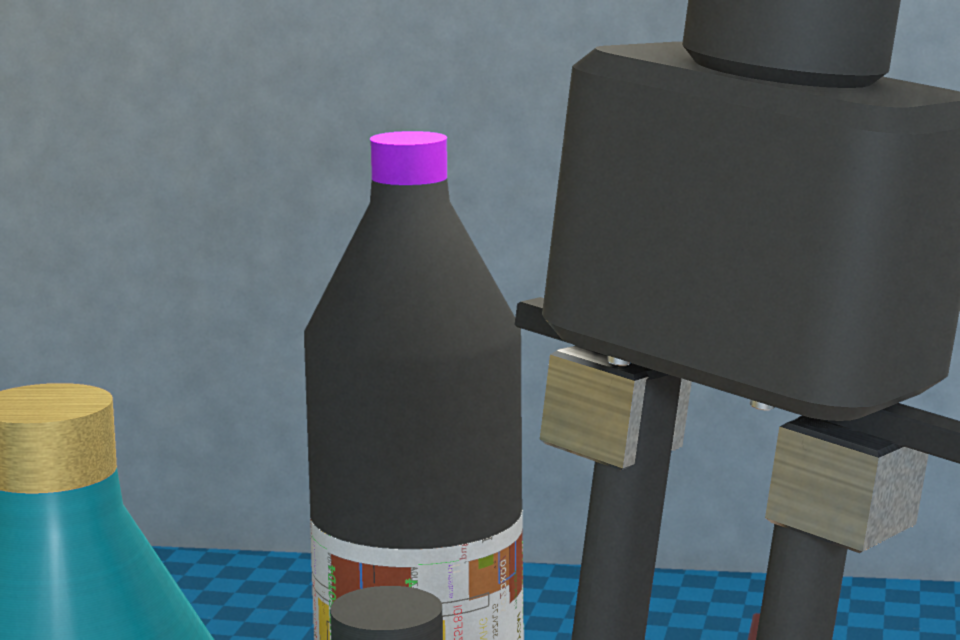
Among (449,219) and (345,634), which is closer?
(345,634)

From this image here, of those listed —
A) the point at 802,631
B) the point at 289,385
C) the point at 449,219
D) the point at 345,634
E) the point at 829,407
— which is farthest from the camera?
the point at 289,385

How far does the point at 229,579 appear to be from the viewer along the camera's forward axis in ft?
11.230

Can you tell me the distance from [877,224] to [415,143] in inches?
16.38

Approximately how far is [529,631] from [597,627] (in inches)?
110.22

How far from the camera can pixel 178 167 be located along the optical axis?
339.3cm

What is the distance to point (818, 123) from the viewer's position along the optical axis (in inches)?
14.17

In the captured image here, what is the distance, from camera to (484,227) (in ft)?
10.959

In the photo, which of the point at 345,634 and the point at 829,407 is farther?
the point at 345,634

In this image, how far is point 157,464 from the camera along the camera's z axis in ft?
11.616

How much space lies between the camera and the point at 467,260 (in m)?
0.772

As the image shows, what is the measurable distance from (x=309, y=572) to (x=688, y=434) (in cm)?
70.7

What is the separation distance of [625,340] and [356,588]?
1.346 feet

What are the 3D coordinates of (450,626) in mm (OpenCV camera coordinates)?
(-12, 122, 782)

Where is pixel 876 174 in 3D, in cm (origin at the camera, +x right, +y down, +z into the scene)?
(7.2, -2.7, 35.8)

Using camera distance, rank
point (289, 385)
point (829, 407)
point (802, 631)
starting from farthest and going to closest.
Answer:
point (289, 385) → point (802, 631) → point (829, 407)

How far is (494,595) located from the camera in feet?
2.595

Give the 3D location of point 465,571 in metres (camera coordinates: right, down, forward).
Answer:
(-0.006, 0.100, 0.779)

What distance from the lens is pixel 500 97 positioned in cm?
328.0

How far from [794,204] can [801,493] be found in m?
0.061

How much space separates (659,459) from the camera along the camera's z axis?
42.5 centimetres

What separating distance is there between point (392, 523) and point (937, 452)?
41.3 cm
